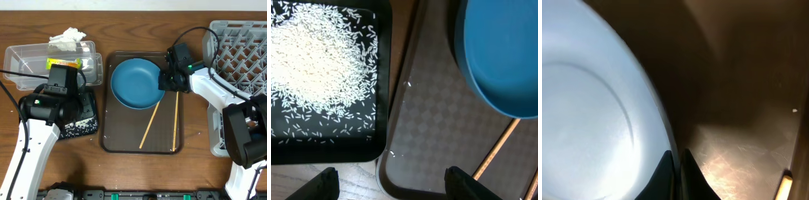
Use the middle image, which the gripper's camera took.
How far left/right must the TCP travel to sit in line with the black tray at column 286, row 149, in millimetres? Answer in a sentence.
Lining my fingers up with the black tray at column 286, row 149 takes a sideways move of 125 millimetres to the left.
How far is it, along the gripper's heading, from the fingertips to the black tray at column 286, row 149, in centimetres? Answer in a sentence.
Depth-wise, along the approach, the black tray at column 286, row 149 lies in front of the fingers by 11.8 centimetres.
